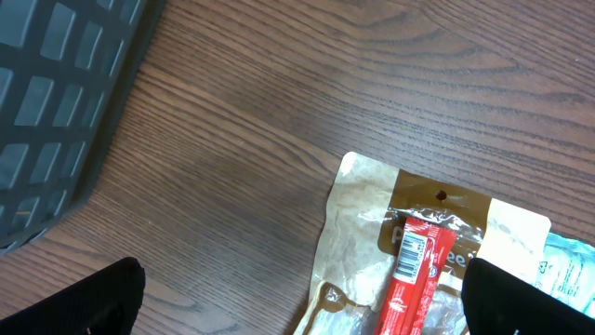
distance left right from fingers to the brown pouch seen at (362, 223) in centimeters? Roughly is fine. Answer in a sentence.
The lateral move that lines the hand up with the brown pouch seen at (362, 223) is 5 centimeters right.
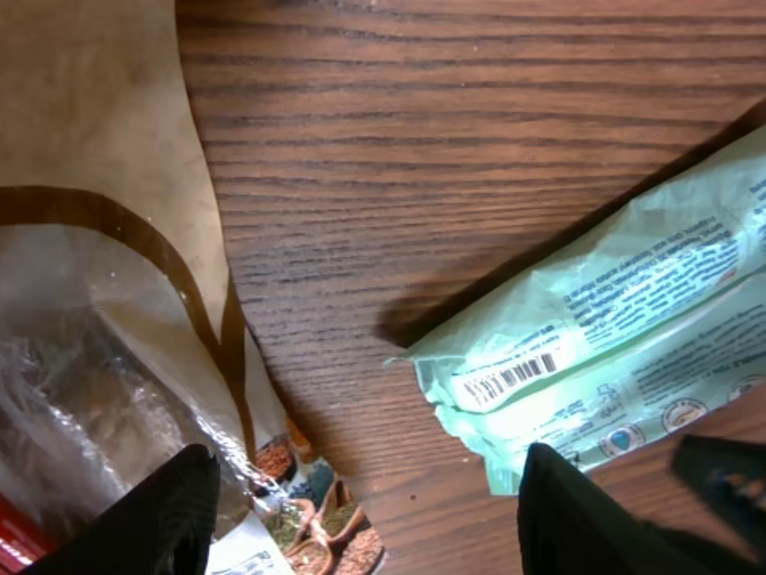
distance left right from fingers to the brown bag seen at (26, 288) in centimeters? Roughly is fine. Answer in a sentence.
The lateral move that lines the hand up with the brown bag seen at (26, 288) is 6 centimeters left.
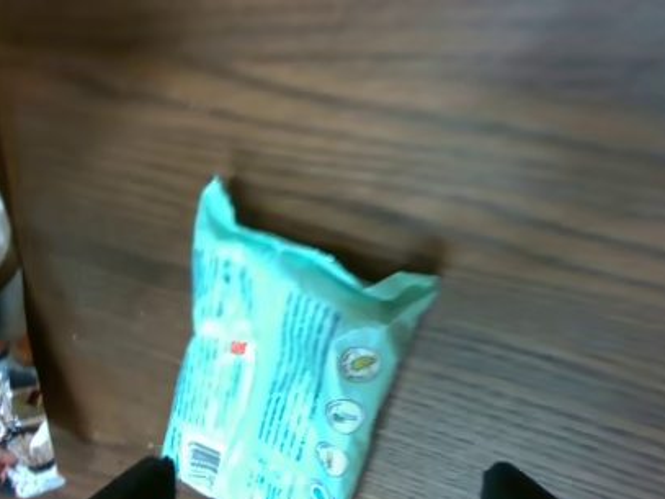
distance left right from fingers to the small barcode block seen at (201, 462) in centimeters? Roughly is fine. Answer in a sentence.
The lateral move that lines the hand up with the small barcode block seen at (201, 462) is 5 centimeters left.
